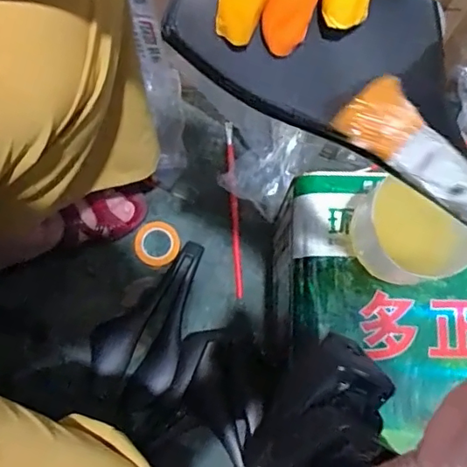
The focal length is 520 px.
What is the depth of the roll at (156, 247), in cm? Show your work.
Opposite edges: (132, 244), (181, 244)
Actual span ≈ 6.8 cm
Span in pixels = 181 − 132 = 49 px
Distance = focal length × actual span ÷ span in pixels = 520 × 6.8 ÷ 49 = 72.2 cm
